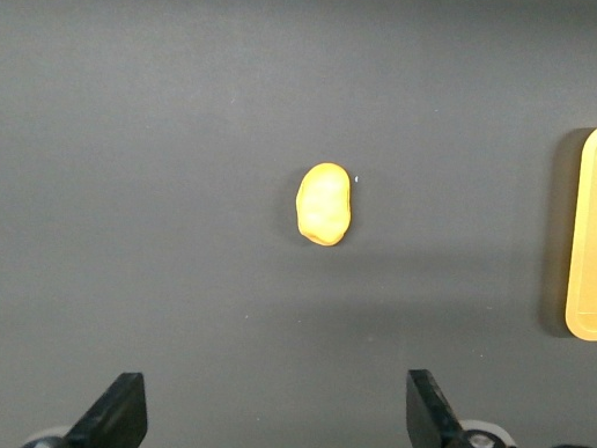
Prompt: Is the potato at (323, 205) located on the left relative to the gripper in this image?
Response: No.

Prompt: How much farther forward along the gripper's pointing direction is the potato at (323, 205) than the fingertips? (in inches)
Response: 13.3 in forward.

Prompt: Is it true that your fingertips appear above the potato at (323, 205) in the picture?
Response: No.

